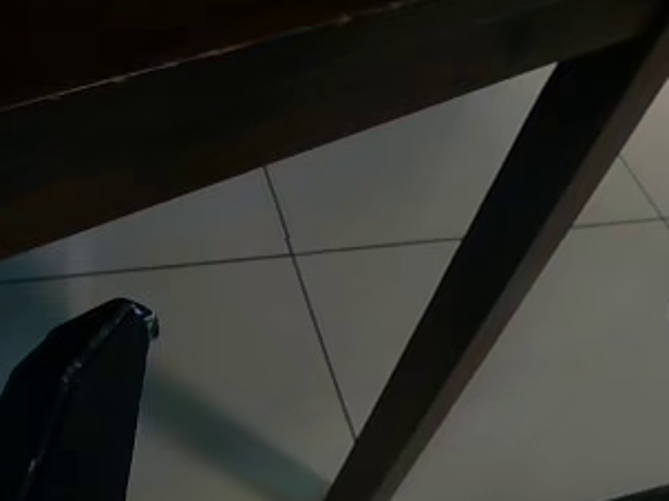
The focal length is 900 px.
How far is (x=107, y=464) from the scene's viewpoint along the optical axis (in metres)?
0.096

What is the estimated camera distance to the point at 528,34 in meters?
0.353

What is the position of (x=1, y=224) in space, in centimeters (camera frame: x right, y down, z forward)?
(-9.0, -0.7, 24.3)

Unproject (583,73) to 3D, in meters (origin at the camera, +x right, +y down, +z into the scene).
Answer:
(0.134, -0.095, 0.479)

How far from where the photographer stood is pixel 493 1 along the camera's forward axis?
0.302 m

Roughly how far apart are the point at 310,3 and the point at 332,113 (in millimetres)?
53

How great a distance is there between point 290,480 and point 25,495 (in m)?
0.920

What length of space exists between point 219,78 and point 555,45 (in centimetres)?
18.8

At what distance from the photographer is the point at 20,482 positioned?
0.077 m

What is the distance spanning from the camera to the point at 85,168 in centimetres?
24.5

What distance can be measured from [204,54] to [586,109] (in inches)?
12.00

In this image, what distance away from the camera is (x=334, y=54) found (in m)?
0.272

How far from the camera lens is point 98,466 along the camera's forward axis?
0.305ft

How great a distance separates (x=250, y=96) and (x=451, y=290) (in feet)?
1.219

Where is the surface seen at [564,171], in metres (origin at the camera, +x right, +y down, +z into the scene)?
(0.130, -0.046, 0.509)

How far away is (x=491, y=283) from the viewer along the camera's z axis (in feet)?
1.910

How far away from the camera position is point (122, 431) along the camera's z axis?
10.3 centimetres

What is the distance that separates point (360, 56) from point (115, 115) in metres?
0.085
